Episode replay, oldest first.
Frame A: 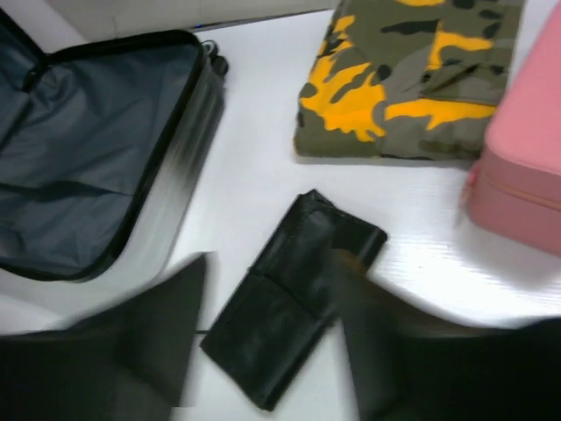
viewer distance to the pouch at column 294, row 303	38.7 centimeters
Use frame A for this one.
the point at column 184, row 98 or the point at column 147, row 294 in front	The point at column 147, row 294
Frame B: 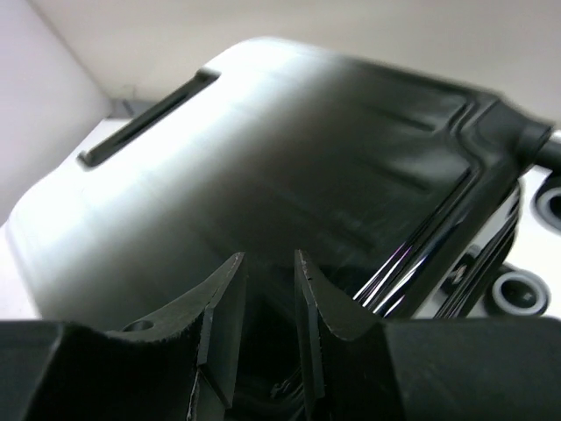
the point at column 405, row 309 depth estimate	18.6 centimeters
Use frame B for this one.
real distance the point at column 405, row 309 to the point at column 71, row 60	97.3 centimeters
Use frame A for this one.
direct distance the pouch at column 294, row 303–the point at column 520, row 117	27.4 centimeters
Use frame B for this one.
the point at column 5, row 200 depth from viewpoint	77.5 centimeters
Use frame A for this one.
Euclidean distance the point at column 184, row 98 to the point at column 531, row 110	38.7 centimeters
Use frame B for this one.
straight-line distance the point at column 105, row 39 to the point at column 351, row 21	59.7 centimeters
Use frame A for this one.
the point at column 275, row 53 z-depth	61.1 centimeters
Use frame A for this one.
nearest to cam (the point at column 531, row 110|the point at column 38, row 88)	The point at column 531, row 110
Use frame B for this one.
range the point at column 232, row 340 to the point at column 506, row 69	59.9 centimeters
